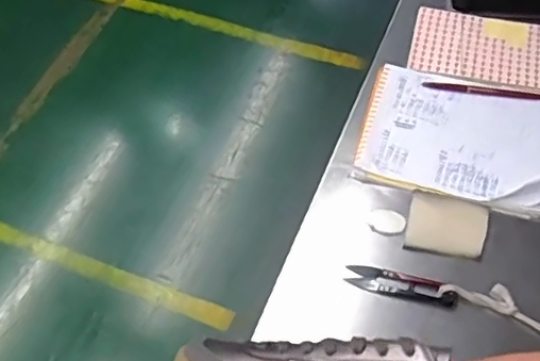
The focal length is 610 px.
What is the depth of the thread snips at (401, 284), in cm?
57.3
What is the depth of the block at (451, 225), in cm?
60.2
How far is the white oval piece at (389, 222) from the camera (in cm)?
60.9
